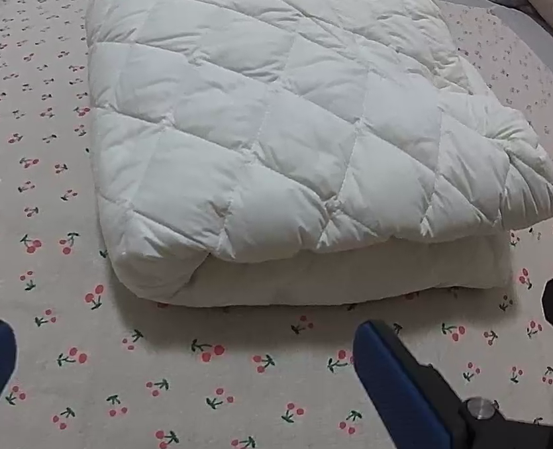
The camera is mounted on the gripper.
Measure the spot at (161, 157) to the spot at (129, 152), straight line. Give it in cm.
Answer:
2.1 cm.
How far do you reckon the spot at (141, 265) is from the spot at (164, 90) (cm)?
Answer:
9.1 cm.
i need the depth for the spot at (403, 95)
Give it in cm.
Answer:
20.2 cm.
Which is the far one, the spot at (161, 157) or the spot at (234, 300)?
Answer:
The spot at (234, 300).
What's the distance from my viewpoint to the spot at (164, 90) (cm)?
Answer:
19.6 cm.
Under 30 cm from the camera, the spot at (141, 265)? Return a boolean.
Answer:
True
